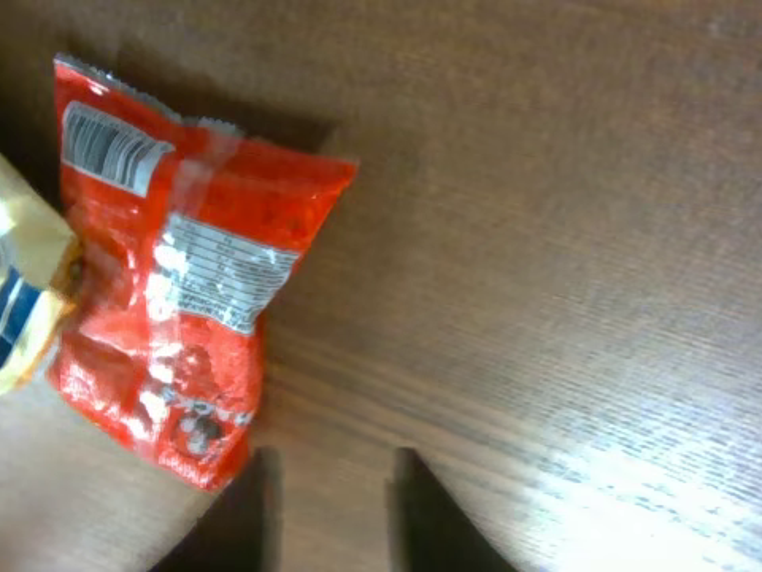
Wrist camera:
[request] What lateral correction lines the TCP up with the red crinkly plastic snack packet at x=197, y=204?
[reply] left 4.1 centimeters
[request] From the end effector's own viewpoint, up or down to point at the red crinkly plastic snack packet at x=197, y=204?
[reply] up
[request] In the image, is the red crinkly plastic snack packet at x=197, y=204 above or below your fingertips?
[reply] above
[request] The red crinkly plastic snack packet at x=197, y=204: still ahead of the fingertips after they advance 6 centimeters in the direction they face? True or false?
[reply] true
